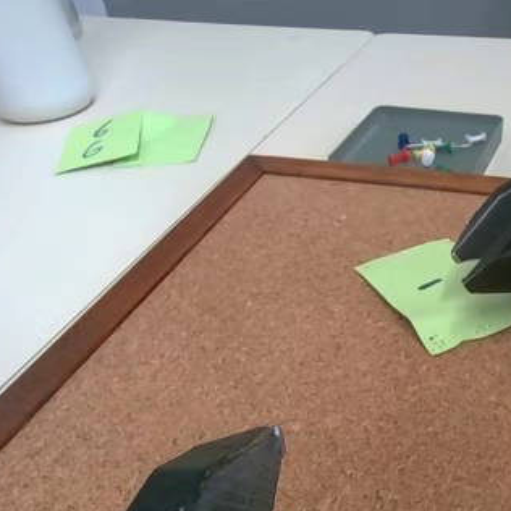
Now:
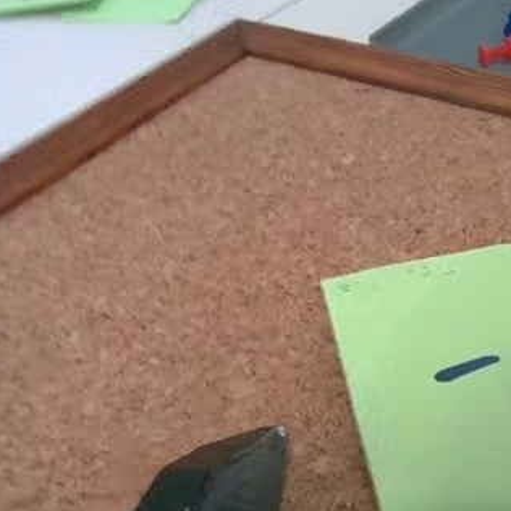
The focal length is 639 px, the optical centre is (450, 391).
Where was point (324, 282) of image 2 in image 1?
[356, 268]
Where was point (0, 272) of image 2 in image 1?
[194, 285]
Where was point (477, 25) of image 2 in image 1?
[382, 143]
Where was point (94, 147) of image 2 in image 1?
[206, 228]
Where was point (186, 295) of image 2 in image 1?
[293, 280]
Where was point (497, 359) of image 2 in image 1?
[441, 280]
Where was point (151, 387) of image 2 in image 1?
[296, 312]
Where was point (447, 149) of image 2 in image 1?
[391, 207]
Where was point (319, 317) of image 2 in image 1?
[359, 279]
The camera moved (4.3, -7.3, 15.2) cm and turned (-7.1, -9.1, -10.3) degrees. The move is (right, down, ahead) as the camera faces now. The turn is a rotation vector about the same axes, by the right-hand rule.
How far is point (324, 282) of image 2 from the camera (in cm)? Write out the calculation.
In image 1: (356, 268)
Lens distortion: small
With the camera's turn undone = (356, 268) rotated by (7.1, 9.1, 10.3) degrees = (488, 179)
Parallax in x = 488 - 324 = 164 px
Pixels from centre = 488 - 450 = 38 px
Depth = (focal length * move right - pixels from centre * move ahead) / parallax = (639 * 4.3 - 38 * 15.2) / 164 = (2747.7 - 577.6) / 164 = 2170.1 / 164 = 13.2 cm
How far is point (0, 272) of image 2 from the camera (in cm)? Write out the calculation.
In image 1: (194, 285)
Lens distortion: too large to triangulate
Estimated depth ~ 13.8 cm
